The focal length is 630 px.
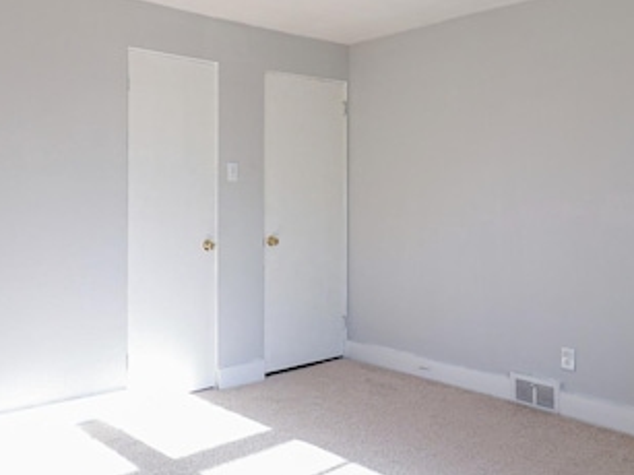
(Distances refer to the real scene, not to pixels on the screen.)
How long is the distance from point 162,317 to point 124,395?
0.52 m

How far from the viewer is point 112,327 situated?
12.3 ft

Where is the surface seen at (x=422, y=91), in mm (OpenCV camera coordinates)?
(742, -1045, 4515)

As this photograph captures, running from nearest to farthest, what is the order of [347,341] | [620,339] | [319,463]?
[319,463]
[620,339]
[347,341]

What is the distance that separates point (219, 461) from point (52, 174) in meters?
1.79

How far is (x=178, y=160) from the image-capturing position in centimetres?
403

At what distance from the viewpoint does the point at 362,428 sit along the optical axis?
11.8ft

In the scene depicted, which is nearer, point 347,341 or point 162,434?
point 162,434

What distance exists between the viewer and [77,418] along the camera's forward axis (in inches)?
141

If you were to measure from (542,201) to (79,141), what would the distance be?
278 centimetres

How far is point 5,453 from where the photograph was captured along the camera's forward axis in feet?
10.3

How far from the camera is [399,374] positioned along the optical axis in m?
4.68

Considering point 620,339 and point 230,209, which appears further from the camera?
point 230,209

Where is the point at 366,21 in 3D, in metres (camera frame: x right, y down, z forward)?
(0.33, -1.50, 4.32)

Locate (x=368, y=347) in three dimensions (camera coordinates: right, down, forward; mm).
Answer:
(387, 846, 4975)

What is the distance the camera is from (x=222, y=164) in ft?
14.0

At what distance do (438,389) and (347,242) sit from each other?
137 cm

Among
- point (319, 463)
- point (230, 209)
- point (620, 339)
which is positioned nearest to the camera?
point (319, 463)

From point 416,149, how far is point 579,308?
5.03 feet

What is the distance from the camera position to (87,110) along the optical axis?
3.56m

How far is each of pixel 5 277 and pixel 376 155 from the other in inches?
109

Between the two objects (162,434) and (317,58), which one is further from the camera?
(317,58)

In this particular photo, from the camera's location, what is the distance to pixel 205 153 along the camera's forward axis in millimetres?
4183
